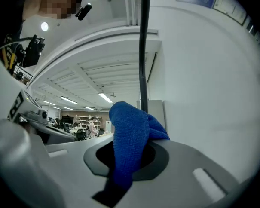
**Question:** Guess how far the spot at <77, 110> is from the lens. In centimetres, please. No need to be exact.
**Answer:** approximately 527 centimetres

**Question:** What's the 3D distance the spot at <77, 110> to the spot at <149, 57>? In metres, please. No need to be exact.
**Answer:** approximately 7.11 metres

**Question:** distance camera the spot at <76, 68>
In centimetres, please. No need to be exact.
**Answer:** approximately 126 centimetres

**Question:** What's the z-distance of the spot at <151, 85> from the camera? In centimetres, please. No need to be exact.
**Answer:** approximately 156 centimetres

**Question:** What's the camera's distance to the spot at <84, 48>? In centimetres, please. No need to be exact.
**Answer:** approximately 78 centimetres

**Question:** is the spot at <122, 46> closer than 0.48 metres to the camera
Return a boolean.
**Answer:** false

